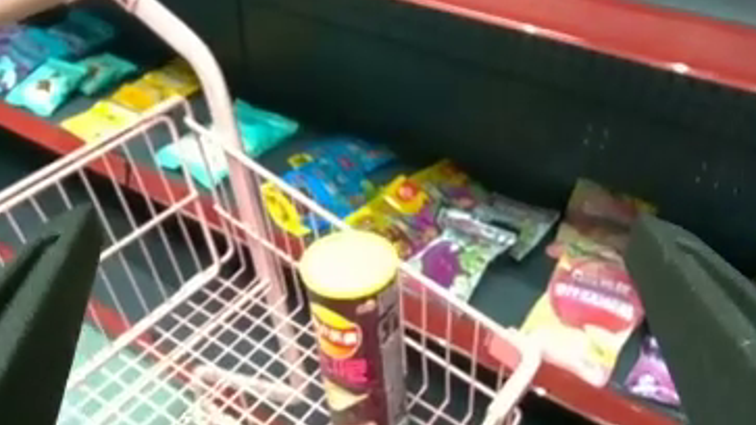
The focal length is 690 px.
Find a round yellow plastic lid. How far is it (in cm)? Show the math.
Position in the image: (350, 261)
Endpoints: (300, 264), (396, 264)
Apparent size = 396 - 300 = 96 px
Physical size ~ 6.7 cm
Distance from the camera = focal length * physical size / apparent size = 690 * 6.7 / 96 = 48.2 cm
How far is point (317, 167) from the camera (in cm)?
100.0
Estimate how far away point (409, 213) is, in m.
0.949
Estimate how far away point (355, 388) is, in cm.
51.1
